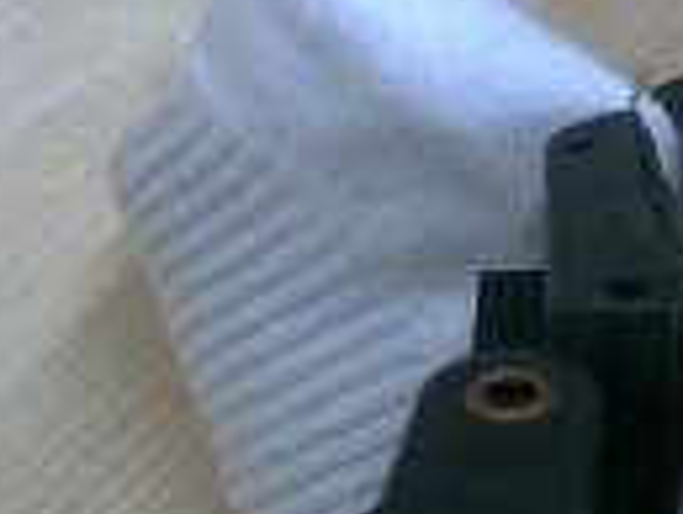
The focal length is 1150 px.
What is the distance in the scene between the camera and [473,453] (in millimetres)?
65

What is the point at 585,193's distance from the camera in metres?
0.088

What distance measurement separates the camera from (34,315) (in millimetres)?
164

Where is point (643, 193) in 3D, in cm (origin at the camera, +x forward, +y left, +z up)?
(8.9, -2.4, 0.5)

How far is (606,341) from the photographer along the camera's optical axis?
7.5 centimetres

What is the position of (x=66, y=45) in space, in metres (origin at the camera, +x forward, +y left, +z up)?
(0.178, 0.040, 0.032)

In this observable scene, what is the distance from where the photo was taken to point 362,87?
0.336ft

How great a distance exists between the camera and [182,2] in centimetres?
18.6

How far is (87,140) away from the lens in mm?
174

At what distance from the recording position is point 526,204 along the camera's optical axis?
0.323 feet

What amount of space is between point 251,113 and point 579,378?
53 mm

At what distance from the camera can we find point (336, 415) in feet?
0.362

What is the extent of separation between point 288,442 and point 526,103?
40 millimetres

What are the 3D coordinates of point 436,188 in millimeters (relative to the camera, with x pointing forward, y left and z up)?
(100, -8, 6)
